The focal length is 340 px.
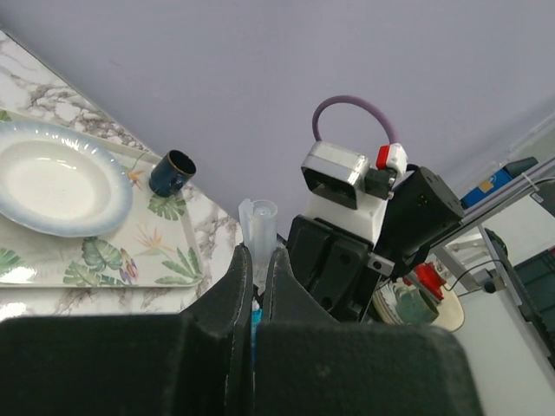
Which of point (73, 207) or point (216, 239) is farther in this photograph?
point (216, 239)

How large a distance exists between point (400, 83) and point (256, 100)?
297mm

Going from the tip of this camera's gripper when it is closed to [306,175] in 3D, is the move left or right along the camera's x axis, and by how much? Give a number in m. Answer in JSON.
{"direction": "right", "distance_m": 0.025}

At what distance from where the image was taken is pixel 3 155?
17.86 inches

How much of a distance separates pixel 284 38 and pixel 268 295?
671 millimetres

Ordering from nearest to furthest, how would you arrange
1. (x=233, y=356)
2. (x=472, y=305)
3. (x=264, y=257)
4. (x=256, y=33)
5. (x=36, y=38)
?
(x=233, y=356) → (x=264, y=257) → (x=256, y=33) → (x=36, y=38) → (x=472, y=305)

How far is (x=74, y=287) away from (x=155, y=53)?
1.622ft

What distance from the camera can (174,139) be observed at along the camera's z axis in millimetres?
784

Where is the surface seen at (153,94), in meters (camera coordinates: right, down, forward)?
(-0.278, -0.257, 0.739)

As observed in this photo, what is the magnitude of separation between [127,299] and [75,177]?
0.696 ft

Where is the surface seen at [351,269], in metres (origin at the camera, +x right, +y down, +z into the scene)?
(0.048, 0.038, 0.227)

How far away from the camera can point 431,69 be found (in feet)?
2.185

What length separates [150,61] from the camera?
0.705m

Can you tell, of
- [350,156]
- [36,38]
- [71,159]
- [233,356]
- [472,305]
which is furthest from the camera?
[472,305]

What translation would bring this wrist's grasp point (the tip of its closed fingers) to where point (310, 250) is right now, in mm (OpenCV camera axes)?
(28, 8, 90)

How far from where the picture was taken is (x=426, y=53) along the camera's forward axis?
0.652 meters

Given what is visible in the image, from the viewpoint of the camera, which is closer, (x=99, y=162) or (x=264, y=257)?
(x=264, y=257)

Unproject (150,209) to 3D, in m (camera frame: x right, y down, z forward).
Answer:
(-0.240, -0.005, 0.628)

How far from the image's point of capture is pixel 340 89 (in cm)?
69.7

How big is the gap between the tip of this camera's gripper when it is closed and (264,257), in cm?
1.9

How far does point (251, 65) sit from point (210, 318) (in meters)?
0.695

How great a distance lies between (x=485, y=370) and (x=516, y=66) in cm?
215.0

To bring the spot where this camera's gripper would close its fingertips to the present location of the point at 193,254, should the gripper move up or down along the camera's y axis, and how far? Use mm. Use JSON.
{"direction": "down", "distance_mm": 60}

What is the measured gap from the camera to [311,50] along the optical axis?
2.180ft

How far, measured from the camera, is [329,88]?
698 millimetres

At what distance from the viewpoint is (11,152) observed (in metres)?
0.468

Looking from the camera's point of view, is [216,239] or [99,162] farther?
[216,239]
